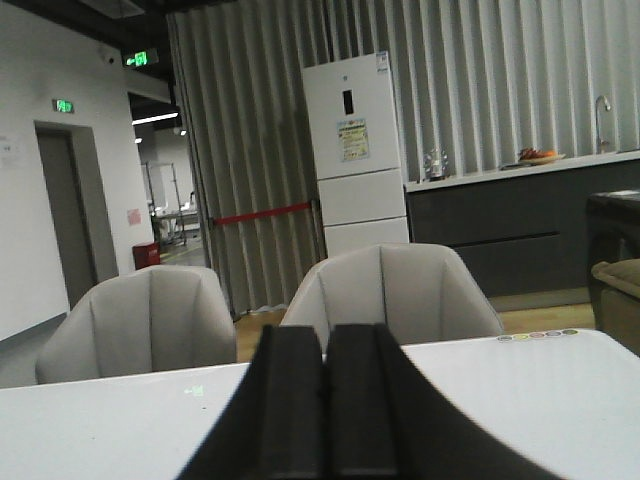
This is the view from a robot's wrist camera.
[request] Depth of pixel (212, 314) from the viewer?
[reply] It's roughly 120.6 centimeters from the lens.
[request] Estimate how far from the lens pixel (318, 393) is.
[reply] 9.3 centimeters from the camera.
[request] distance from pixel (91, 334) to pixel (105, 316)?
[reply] They're about 5.4 centimeters apart.
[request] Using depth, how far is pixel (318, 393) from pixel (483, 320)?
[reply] Looks like 92.3 centimeters.
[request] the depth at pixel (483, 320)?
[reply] It's about 94.6 centimeters away.
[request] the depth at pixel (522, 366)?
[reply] Estimated at 76.9 centimeters.
